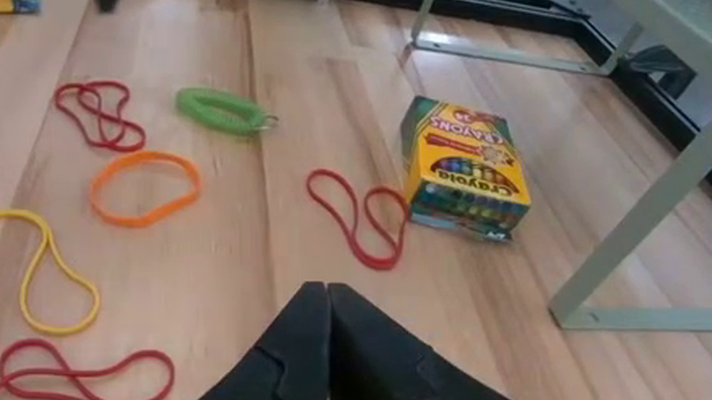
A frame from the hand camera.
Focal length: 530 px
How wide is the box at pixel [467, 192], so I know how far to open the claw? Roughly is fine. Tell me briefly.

Around 3 inches across.

